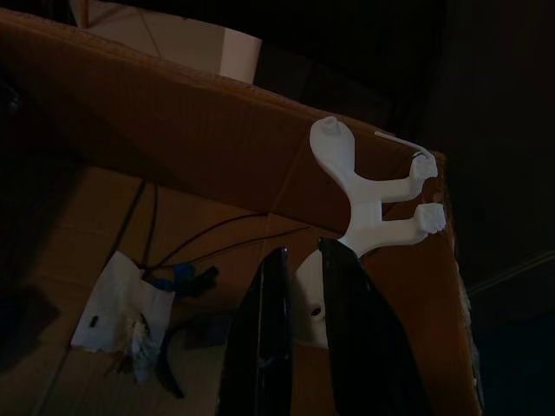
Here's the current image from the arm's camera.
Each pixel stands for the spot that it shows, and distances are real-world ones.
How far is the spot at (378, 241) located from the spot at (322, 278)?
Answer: 4.7 centimeters
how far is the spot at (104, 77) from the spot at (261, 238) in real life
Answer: 21.3 centimeters
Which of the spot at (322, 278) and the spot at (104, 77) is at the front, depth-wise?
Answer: the spot at (322, 278)
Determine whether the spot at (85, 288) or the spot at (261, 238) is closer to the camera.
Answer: the spot at (85, 288)
